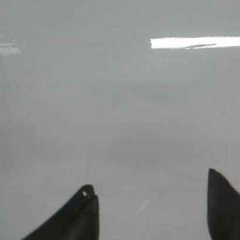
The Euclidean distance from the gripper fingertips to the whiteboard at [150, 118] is 10.3 inches.
